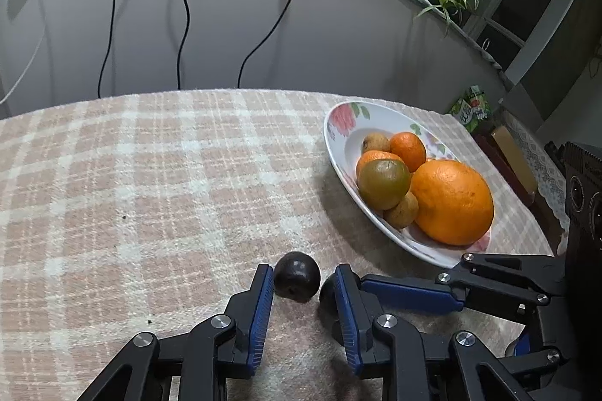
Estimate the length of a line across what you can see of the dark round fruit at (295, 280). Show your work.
True span ≈ 2.5 cm
Opposite edges: (290, 299), (304, 253)
Apparent span = √((304 - 290)² + (299 - 253)²) = 48 px
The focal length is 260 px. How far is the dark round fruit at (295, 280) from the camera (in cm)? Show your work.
Depth = focal length · true span / apparent span = 260 · 2.5 / 48 = 13.5 cm
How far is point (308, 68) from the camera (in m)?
0.460
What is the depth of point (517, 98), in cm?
85.8
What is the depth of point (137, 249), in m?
0.116
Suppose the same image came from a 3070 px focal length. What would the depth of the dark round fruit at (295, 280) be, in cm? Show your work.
Depth = focal length · true span / apparent span = 3070 · 2.5 / 48 = 159.9 cm
